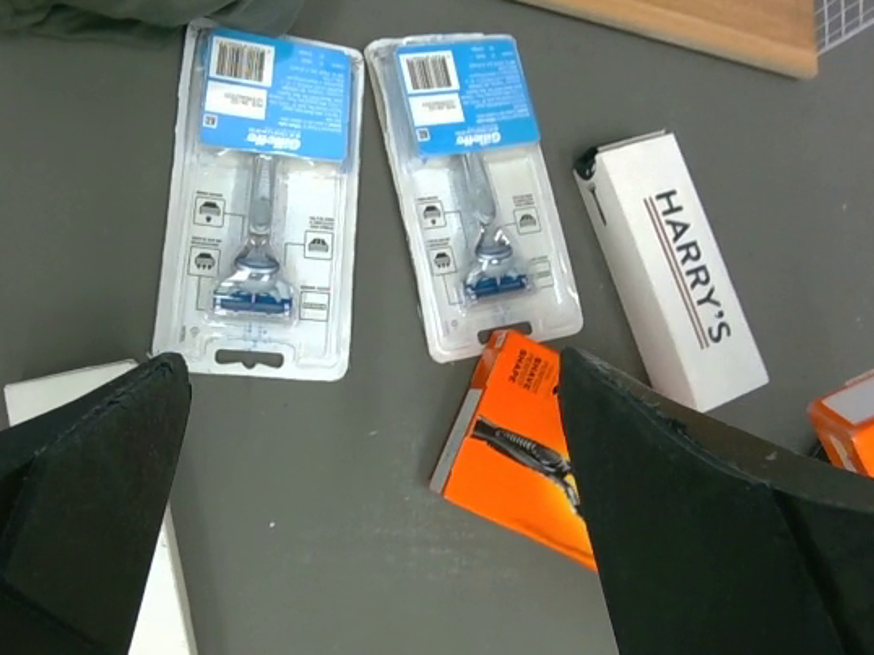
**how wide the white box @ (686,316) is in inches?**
2.5 in

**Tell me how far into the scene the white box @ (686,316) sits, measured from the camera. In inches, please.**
14.7 in

